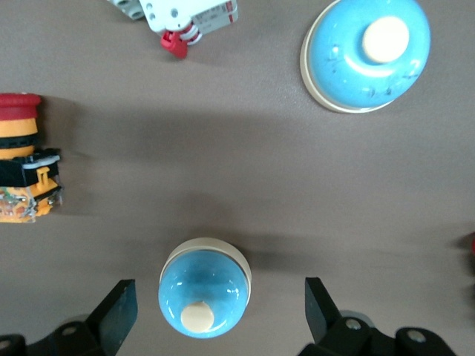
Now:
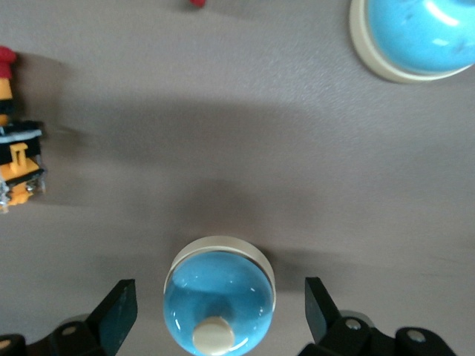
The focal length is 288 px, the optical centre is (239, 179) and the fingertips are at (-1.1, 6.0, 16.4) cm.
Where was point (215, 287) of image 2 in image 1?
[200, 279]
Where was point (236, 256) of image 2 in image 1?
[216, 254]
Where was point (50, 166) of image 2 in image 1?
[66, 184]
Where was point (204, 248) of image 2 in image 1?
[191, 248]
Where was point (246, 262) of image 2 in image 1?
[224, 259]
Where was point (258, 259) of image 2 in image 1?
[235, 256]
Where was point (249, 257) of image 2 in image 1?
[228, 255]
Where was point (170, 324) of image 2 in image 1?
[164, 310]
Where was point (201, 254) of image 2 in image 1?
[189, 253]
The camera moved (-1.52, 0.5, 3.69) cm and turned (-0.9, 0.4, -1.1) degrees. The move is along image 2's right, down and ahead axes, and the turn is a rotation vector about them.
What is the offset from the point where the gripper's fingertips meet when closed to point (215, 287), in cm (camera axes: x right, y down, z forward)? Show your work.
In image 1: (200, 279)
Lens distortion: small
With the camera's turn undone = (200, 279) rotated by (0.9, -0.4, 1.1) degrees = (196, 273)
Shift in x = 196 − 215 = -19 px
Pixels from centre = 196 − 239 = -43 px
Depth = (focal length × move right − pixels from centre × move ahead) / shift = (288 × (-1.52) − (-43) × 3.69) / (-19) = (-437.76 − (-158.67)) / (-19) = -279.09 / (-19) = 14.7 cm
Right of the camera = (x − centre x) × depth / focal length = (215 − 239) × 14.7 / 288 = -1.2 cm
Down from the camera = (y − centre y) × depth / focal length = (287 − 179) × 14.7 / 288 = 5.5 cm
Offset = (right, down, depth) − fingertips = (-1.2, 5.5, 14.7) − (-1.1, 6.0, 16.4) = (-0.1, -0.5, -1.7) cm
Between the fingers? yes
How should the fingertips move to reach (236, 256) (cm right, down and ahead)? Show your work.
In image 1: (216, 254)
Lens distortion: small
With the camera's turn undone = (216, 254) rotated by (0.9, -0.4, 1.1) degrees = (213, 249)
Shift in x = 213 − 236 = -23 px
Pixels from centre = 213 − 239 = -26 px
Depth = (focal length × move right − pixels from centre × move ahead) / shift = (288 × (-1.52) − (-26) × 3.69) / (-23) = (-437.76 − (-95.94)) / (-23) = -341.82 / (-23) = 14.9 cm
Right of the camera = (x − centre x) × depth / focal length = (236 − 239) × 14.9 / 288 = -0.2 cm
Down from the camera = (y − centre y) × depth / focal length = (256 − 179) × 14.9 / 288 = 4.0 cm
Offset = (right, down, depth) − fingertips = (-0.2, 4.0, 14.9) − (-1.1, 6.0, 16.4) = (0.9, -2.0, -1.5) cm
Between the fingers? no
